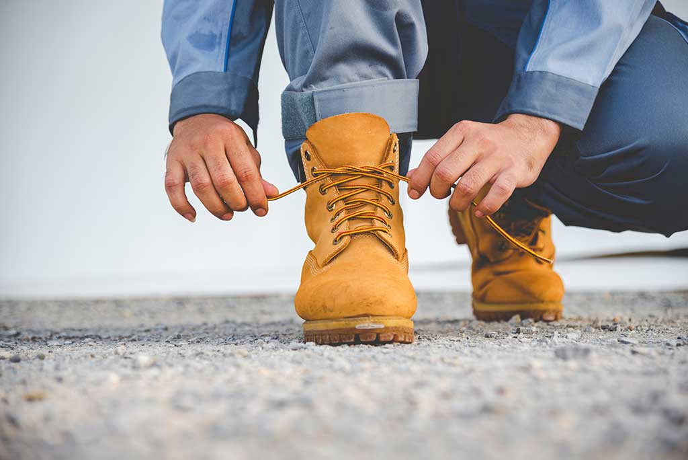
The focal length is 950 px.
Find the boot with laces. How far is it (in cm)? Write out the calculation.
Position in the image: (354, 235)
Edge pixels: (348, 113), (359, 341)
Span in pixels = sqrt((359 - 348)^2 + (341 - 113)^2) = 228 px
Real span ≈ 22.4 cm
Depth = focal length * real span / span in pixels = 950 * 22.4 / 228 = 93.3 cm
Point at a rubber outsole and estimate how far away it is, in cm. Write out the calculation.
Position in the image: (360, 329)
Edge pixels: (304, 331), (412, 329)
Span in pixels = sqrt((412 - 304)^2 + (331 - 329)^2) = 108 px
Real span ≈ 10.2 cm
Depth = focal length * real span / span in pixels = 950 * 10.2 / 108 = 89.7 cm
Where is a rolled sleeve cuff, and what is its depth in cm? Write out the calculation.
Position in the image: (548, 98)
Edge pixels: (507, 95), (594, 101)
Span in pixels = sqrt((594 - 507)^2 + (101 - 95)^2) = 87 px
Real span ≈ 8.8 cm
Depth = focal length * real span / span in pixels = 950 * 8.8 / 87 = 96.1 cm
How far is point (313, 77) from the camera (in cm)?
95.0
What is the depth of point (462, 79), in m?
1.221
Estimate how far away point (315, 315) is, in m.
0.905
